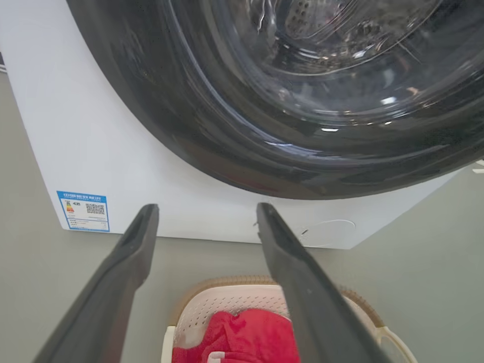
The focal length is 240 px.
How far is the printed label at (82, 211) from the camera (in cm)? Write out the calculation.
True span ≈ 6.5 cm
Opposite edges: (63, 210), (107, 213)
Span in pixels = √((107 − 63)² + (213 − 210)²) = 44 px
Distance from the camera = focal length × true span ÷ span in pixels = 240 × 6.5 ÷ 44 = 35.5 cm
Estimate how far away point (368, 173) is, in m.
0.291
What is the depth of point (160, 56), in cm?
19.5
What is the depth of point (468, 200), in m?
0.676
